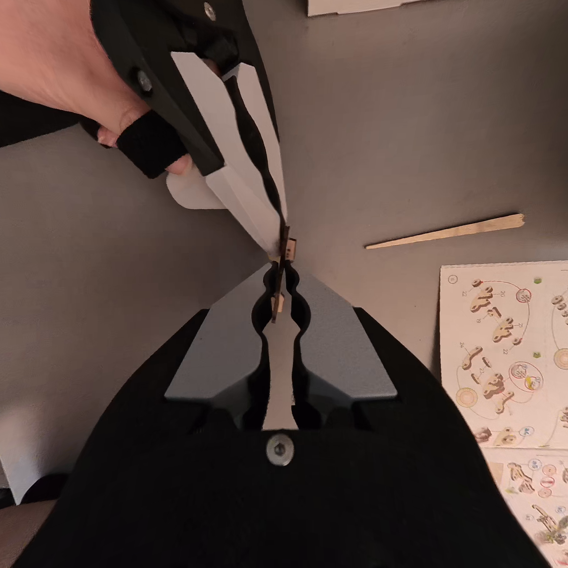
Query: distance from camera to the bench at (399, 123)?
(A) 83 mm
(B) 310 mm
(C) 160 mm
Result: C
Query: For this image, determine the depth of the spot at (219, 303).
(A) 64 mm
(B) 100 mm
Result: B
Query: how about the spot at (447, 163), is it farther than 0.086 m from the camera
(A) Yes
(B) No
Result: A
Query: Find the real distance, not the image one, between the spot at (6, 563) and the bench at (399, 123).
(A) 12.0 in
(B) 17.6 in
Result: B
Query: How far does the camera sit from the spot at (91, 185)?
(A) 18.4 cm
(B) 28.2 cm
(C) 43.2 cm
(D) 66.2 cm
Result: A
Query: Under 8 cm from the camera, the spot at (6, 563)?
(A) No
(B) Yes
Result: A
